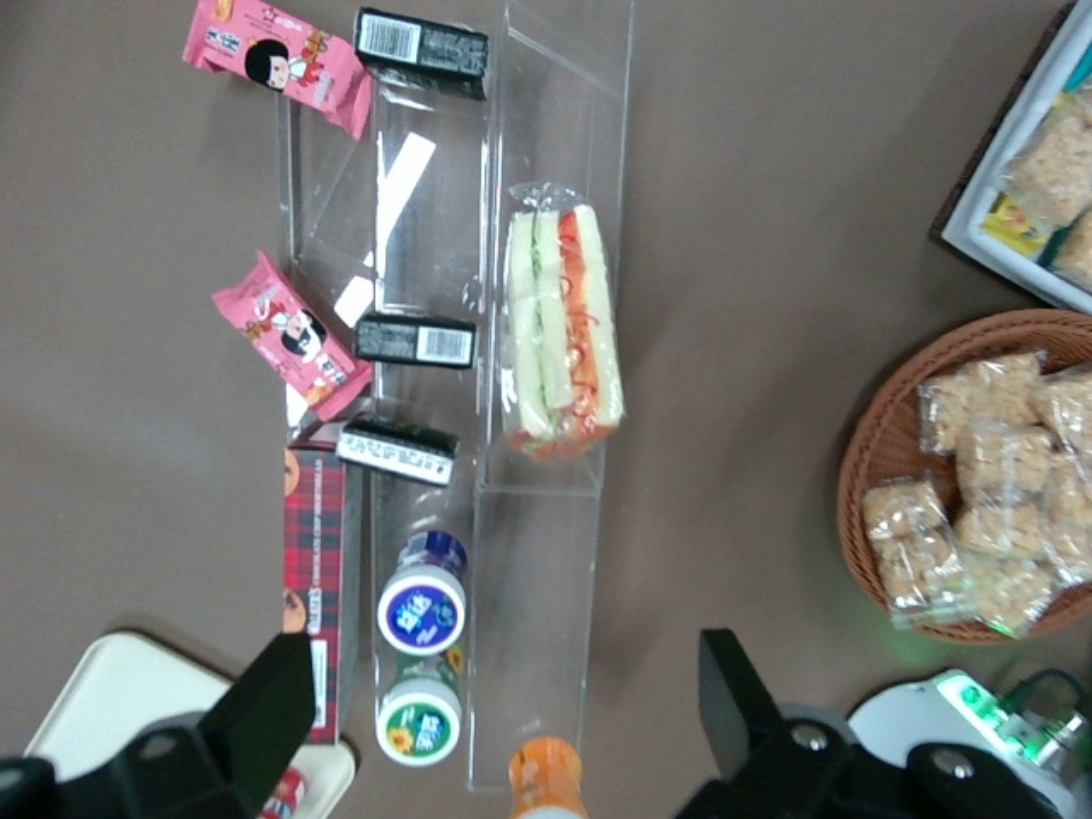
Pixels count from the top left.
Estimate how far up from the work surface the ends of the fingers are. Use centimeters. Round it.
41 centimeters
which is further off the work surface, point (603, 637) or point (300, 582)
Point (300, 582)
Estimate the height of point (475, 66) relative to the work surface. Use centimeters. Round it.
14 centimeters
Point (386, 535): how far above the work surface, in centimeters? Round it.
2 centimeters
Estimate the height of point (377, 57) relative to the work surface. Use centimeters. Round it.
14 centimeters
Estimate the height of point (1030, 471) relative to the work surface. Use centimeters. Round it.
7 centimeters
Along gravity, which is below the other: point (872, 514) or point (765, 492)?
Point (765, 492)
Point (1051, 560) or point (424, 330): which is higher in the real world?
Point (424, 330)
